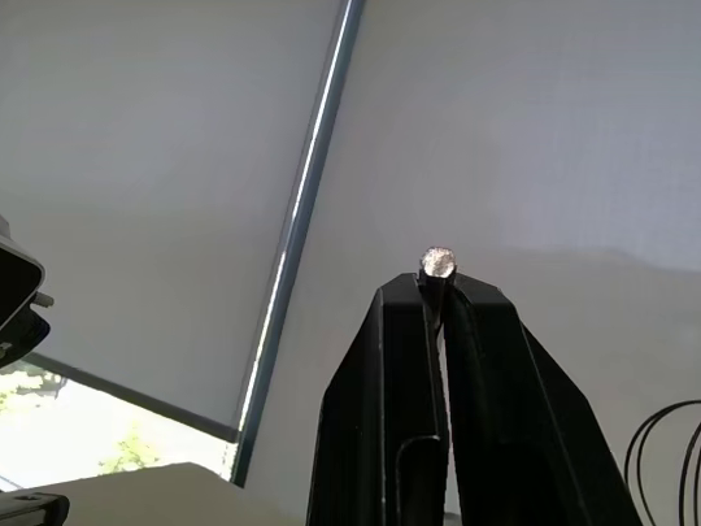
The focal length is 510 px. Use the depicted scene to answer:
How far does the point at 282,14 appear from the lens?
101.3 centimetres

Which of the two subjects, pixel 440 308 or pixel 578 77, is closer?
pixel 440 308

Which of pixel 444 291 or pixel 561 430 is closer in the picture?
pixel 561 430

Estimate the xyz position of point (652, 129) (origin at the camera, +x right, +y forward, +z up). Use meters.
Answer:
(0.428, 0.717, 0.190)

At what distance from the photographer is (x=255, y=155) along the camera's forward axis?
1.01m

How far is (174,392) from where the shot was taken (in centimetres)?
102.6

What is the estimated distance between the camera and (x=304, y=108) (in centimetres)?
97.8

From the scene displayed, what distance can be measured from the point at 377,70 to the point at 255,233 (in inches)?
14.87

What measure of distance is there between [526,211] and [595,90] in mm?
205

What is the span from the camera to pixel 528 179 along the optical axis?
0.79 m

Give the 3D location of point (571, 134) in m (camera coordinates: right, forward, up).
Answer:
(0.335, 0.768, 0.194)

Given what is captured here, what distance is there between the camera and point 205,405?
3.260ft

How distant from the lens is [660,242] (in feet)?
2.27

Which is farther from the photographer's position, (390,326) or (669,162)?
(669,162)

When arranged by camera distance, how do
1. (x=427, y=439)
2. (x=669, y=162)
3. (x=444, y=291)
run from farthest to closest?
(x=669, y=162) > (x=444, y=291) > (x=427, y=439)

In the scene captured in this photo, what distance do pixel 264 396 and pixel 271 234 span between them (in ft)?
1.00

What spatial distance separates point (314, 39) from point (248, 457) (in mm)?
802

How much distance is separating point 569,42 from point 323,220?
0.49 meters

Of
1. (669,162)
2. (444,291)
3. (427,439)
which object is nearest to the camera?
(427,439)

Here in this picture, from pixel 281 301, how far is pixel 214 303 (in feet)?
0.48

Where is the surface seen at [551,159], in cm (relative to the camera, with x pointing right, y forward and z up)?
(30.6, 77.7, 15.9)

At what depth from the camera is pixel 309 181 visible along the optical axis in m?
0.96

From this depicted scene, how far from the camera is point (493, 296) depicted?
0.08 m
